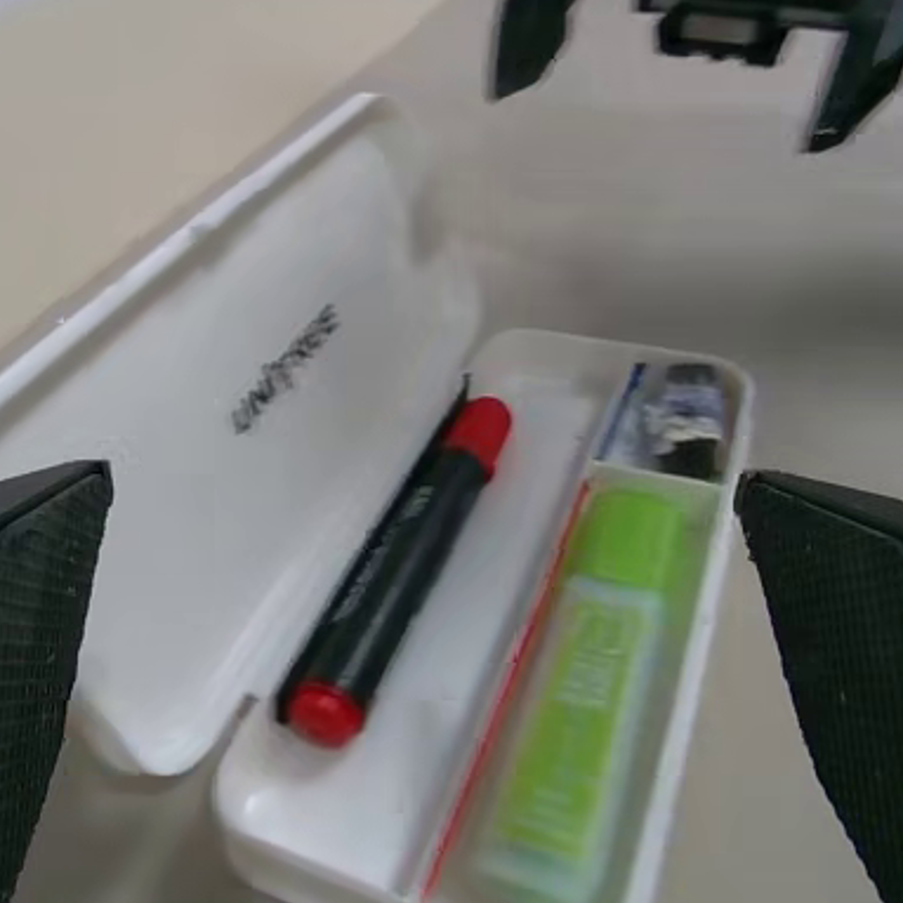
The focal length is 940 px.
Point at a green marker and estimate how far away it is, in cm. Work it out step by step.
Position in the image: (550, 826)
Edge pixels: (539, 688), (639, 719)
Size in the image = sqrt((639 - 539)**2 + (719 - 688)**2) = 105 px
Actual size ~ 2.2 cm
Distance = focal length * actual size / size in the image = 940 * 2.2 / 105 = 19.7 cm
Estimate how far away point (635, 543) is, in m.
0.233
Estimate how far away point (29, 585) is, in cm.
7.9
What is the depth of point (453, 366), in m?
0.319
